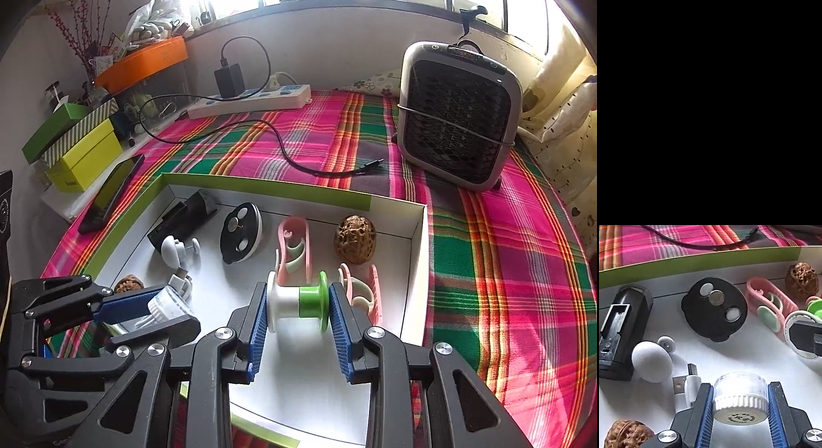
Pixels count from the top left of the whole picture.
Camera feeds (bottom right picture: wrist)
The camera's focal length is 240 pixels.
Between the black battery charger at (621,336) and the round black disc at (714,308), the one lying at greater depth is the round black disc.
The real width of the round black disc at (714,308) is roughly 45 millimetres.
